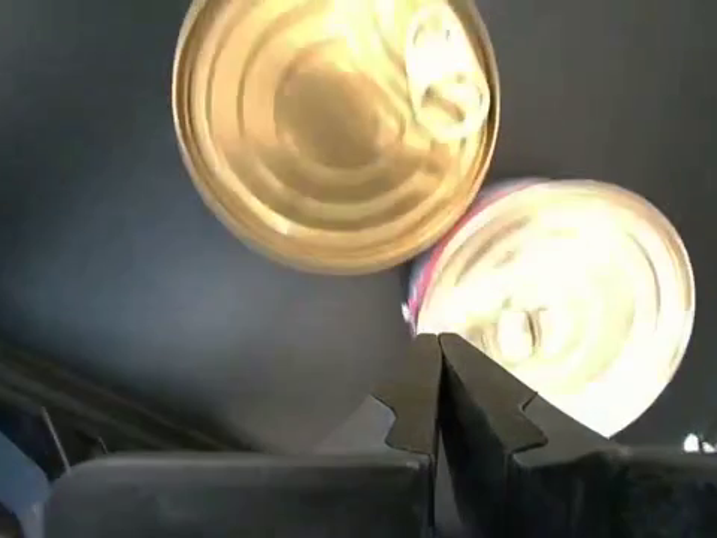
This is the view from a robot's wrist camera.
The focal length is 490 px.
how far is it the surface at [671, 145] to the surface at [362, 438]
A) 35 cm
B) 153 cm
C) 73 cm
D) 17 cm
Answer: D) 17 cm
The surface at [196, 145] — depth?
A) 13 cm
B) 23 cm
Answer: A) 13 cm
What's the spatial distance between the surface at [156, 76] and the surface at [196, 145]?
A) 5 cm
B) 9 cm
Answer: A) 5 cm
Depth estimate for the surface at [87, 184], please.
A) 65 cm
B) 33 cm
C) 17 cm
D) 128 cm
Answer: C) 17 cm
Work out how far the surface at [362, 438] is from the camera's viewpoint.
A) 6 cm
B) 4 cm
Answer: A) 6 cm
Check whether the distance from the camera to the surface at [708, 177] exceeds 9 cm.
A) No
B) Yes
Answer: B) Yes
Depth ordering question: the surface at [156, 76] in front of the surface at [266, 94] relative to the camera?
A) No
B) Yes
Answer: A) No
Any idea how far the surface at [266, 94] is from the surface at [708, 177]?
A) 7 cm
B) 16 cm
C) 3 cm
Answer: B) 16 cm
